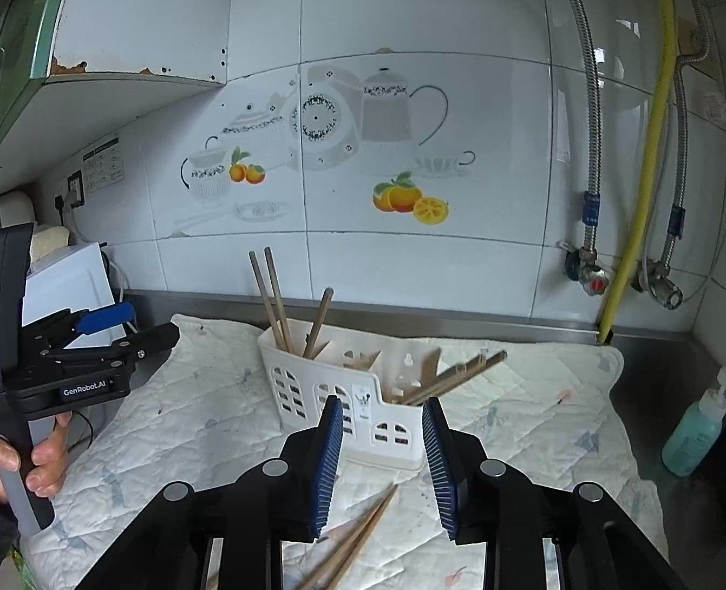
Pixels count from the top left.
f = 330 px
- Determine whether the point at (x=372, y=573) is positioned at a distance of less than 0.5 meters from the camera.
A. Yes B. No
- A
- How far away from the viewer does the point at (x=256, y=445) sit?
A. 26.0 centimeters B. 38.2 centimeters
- B
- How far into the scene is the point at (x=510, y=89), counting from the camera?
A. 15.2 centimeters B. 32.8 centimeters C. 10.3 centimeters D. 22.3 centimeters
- B
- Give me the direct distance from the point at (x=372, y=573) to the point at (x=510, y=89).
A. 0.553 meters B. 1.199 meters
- A
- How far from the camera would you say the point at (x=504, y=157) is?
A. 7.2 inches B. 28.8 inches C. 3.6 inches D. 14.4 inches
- D
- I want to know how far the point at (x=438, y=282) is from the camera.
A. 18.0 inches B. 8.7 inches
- A
